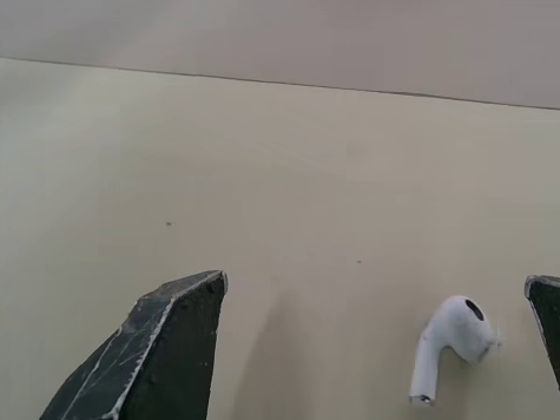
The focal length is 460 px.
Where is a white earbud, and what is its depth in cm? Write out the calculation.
Location: (458, 326)
Endpoints: (411, 382), (481, 312)
Span in the image = √((481 - 411)² + (382 - 312)²) = 99 px
True span ≈ 2.4 cm
Depth = focal length · true span / span in the image = 460 · 2.4 / 99 = 11.2 cm
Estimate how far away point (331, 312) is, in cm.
12.0
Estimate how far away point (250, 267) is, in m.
0.130
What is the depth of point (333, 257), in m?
0.131
